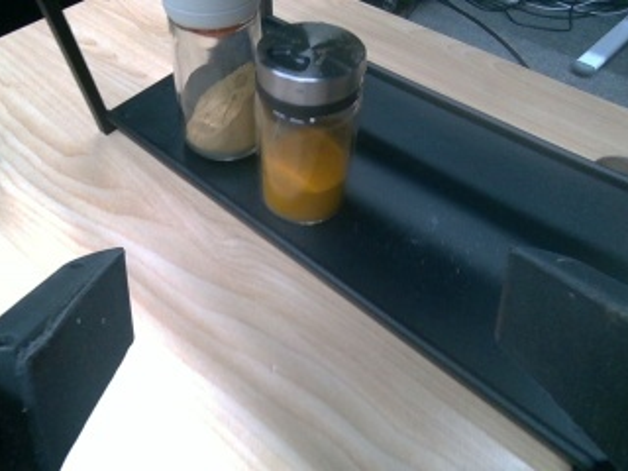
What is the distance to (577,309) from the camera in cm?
7.8

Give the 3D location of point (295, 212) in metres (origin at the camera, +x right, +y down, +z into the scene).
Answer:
(-0.013, -0.015, 0.278)

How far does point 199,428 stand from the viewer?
0.220 metres

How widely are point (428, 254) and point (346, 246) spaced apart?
52 mm

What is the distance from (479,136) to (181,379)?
0.921 ft

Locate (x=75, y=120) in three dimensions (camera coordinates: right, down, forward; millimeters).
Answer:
(-204, -99, 347)

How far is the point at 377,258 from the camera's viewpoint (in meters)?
0.273

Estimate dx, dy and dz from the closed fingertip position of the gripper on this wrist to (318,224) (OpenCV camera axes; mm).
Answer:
(4, -14, 174)

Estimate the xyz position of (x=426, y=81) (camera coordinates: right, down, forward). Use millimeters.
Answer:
(106, -146, 415)

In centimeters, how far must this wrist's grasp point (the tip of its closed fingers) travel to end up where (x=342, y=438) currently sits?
15.3

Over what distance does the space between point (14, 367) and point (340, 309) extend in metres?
0.219

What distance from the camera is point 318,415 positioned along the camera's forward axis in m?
0.233

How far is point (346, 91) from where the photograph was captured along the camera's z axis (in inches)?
8.52

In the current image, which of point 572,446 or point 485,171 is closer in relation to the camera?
point 572,446

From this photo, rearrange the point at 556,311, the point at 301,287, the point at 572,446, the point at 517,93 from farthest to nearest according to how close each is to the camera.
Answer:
the point at 517,93
the point at 301,287
the point at 572,446
the point at 556,311

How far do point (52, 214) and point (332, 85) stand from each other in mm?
219

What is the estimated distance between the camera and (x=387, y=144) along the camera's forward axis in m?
0.336

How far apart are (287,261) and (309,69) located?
0.404 feet

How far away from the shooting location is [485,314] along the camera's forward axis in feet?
0.842

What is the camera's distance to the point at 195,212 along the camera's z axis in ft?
0.977

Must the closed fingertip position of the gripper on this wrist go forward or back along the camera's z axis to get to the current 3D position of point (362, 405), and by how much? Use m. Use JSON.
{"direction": "forward", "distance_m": 0.124}

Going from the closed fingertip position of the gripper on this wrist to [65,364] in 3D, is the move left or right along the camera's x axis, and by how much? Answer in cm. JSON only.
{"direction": "left", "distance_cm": 3.7}

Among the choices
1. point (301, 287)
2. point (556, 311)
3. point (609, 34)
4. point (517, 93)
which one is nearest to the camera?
point (556, 311)

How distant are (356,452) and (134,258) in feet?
0.584

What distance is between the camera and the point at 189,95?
276 mm

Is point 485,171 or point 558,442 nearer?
point 558,442

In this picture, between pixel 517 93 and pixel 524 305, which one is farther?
pixel 517 93
